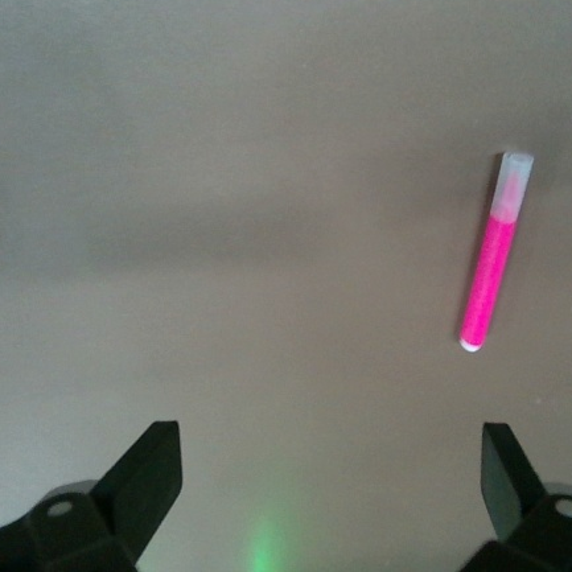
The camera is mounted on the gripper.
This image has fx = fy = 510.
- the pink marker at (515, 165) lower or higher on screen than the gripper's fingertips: higher
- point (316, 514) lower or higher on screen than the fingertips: lower
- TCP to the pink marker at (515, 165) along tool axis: 11.3 centimetres
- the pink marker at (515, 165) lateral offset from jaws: 9.0 centimetres to the right
